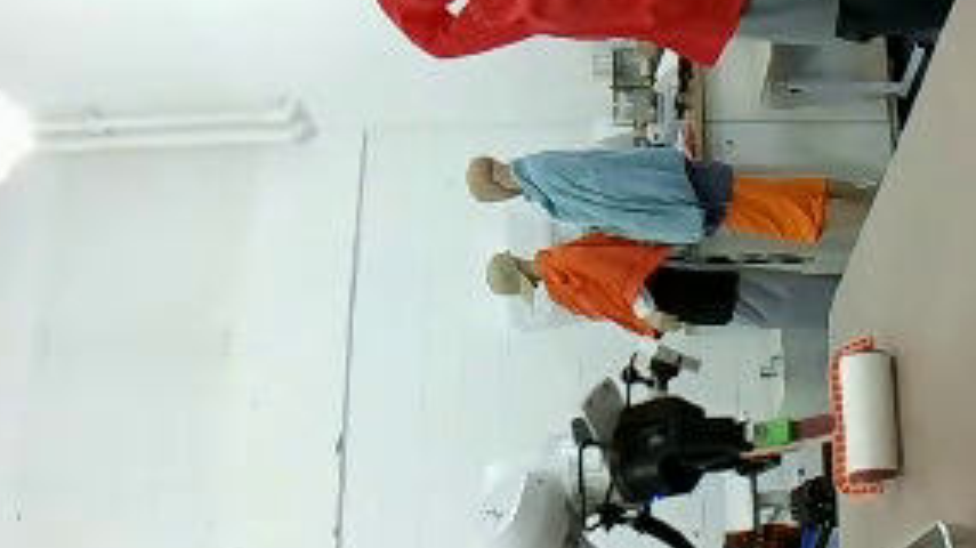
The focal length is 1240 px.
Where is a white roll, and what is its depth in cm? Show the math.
Location: (871, 368)
Endpoints: (866, 350), (872, 477)
Span in pixels = √((872 − 866)² + (477 − 350)²) = 127 px
Physical span ≈ 10.6 cm
Distance from the camera = focal length × physical span / span in pixels = 1240 × 10.6 / 127 = 103.5 cm
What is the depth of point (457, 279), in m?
5.384
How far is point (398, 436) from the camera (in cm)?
507.7
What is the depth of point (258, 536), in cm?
474.3
